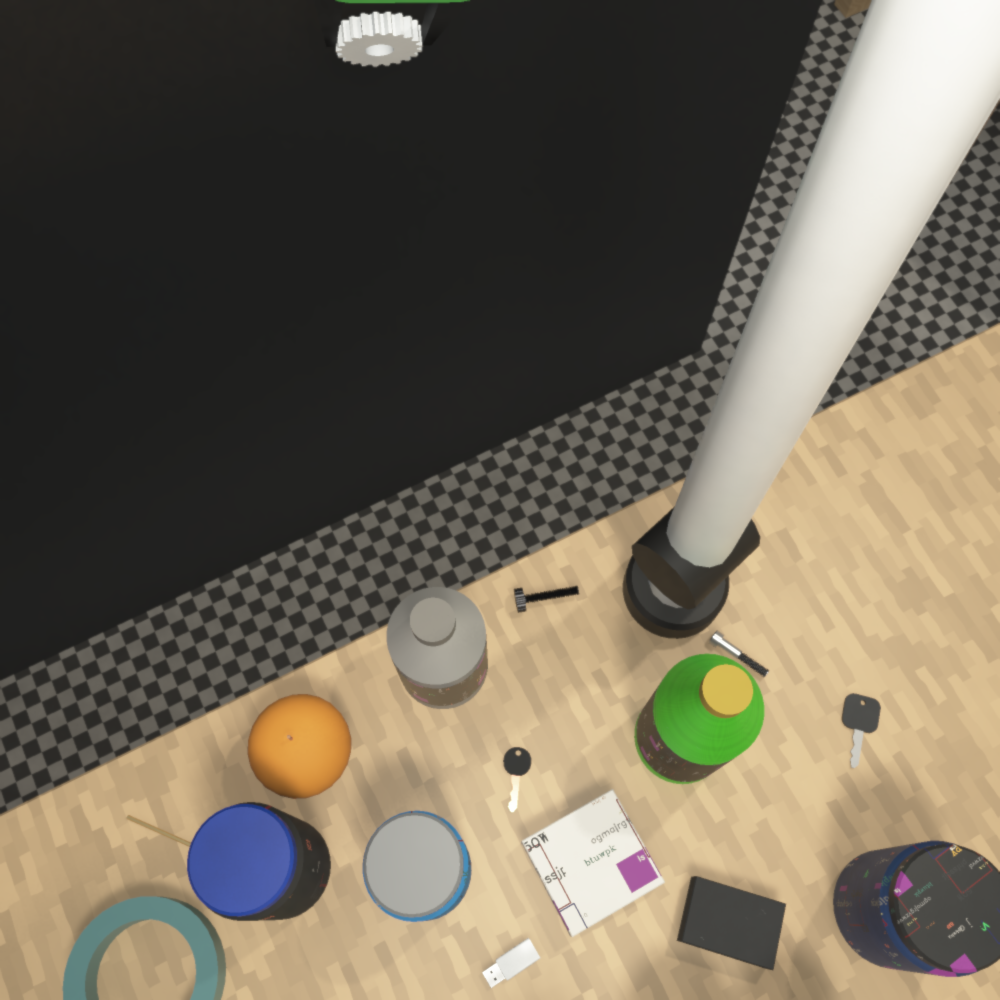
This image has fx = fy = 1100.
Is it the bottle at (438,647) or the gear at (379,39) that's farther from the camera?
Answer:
The bottle
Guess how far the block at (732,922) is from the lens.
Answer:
~76.8 cm
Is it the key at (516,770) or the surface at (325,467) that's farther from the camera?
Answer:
The surface at (325,467)
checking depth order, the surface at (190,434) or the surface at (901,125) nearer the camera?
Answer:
The surface at (901,125)
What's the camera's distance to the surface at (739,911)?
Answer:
~77.0 cm
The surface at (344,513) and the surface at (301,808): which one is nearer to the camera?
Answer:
The surface at (301,808)
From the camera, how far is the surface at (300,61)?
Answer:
~79.8 cm
